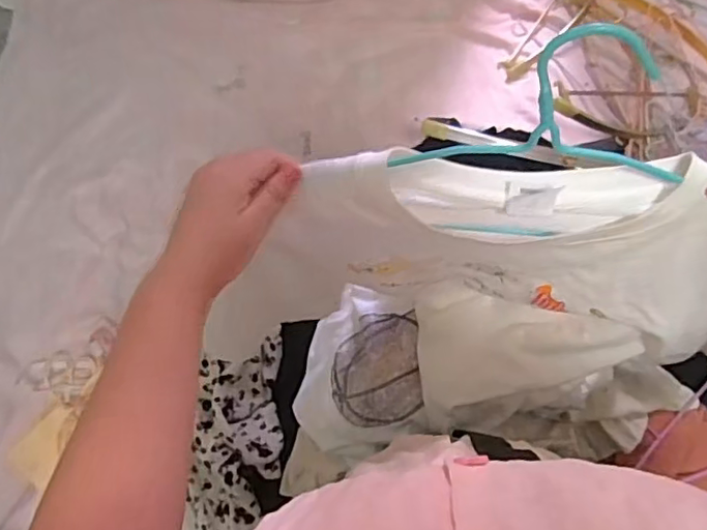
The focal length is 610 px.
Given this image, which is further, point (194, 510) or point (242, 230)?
point (194, 510)

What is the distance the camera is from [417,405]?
2.219ft

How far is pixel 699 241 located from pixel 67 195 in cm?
94.5

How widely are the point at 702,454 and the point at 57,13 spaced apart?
4.088 feet

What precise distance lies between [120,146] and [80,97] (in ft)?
0.382

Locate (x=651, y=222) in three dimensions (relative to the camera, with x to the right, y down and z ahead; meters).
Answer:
(0.196, -0.029, 0.395)

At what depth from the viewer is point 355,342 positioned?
0.734 meters

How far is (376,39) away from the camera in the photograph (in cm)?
111.4

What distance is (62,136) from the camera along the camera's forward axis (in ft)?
3.382

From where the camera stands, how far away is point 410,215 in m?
0.425

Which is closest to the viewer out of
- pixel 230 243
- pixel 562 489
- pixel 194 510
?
pixel 562 489

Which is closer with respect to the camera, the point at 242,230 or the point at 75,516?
the point at 75,516

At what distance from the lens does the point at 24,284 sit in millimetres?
977

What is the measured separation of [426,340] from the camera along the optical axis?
0.685m

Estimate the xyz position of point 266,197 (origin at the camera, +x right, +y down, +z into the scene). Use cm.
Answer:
(-5.8, -4.7, 40.5)

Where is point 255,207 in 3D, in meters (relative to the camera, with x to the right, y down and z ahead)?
(-0.065, -0.039, 0.400)

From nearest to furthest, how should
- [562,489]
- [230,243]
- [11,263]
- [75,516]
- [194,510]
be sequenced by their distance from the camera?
[562,489]
[75,516]
[230,243]
[194,510]
[11,263]

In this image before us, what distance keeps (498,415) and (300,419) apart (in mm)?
246

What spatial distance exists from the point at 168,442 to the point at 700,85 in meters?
1.037

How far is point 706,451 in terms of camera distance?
2.467 ft

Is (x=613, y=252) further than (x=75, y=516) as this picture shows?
Yes

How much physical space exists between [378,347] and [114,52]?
30.45 inches

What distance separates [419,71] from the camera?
1100 mm
